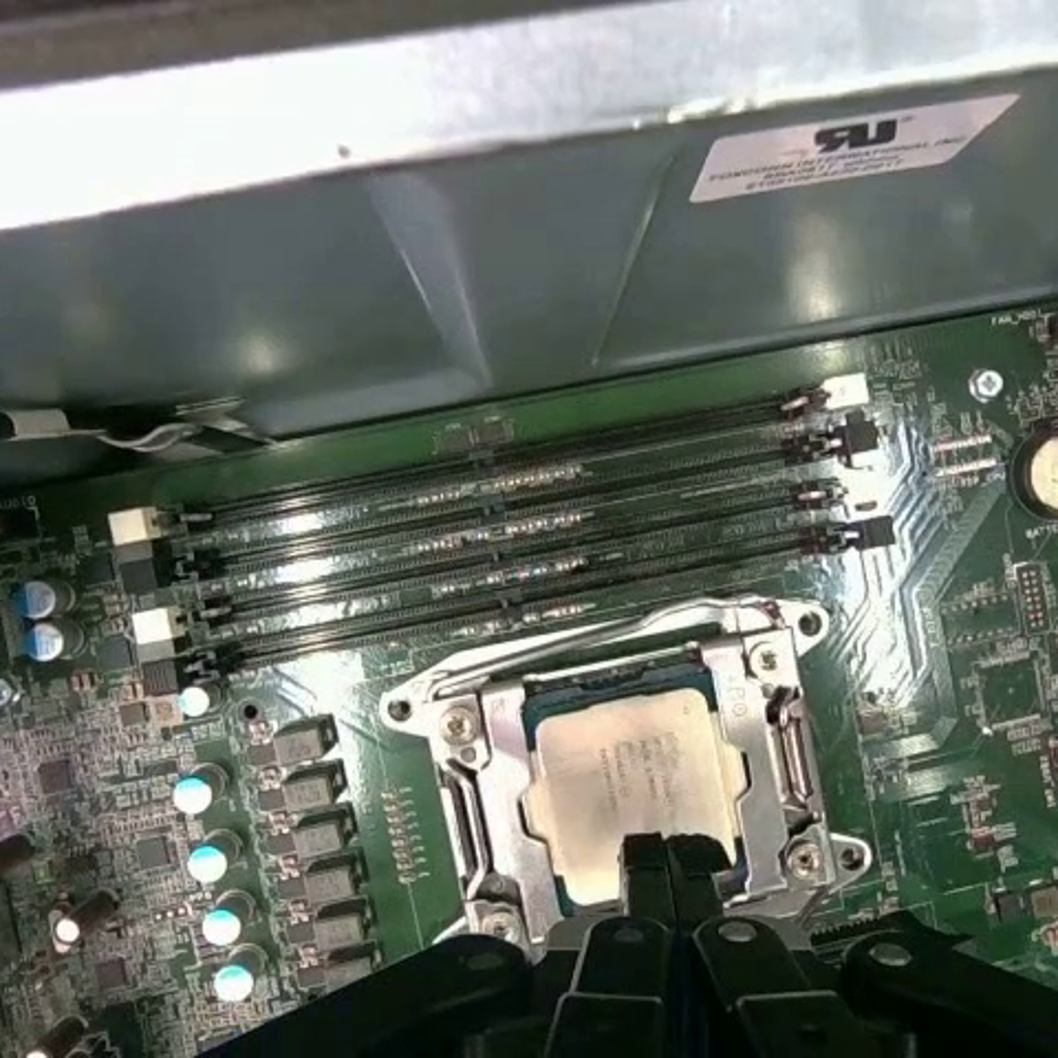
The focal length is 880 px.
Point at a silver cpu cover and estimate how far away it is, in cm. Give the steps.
Location: (708, 750)
Edge pixels: (446, 811), (810, 745)
Apparent size = √((810 - 446)² + (811 - 745)²) = 370 px
Real size ≈ 8.2 cm
Distance = focal length × real size / apparent size = 880 × 8.2 / 370 = 19.5 cm
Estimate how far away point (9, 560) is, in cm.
18.5
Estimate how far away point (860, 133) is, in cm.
8.4
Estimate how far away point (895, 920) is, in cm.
20.3
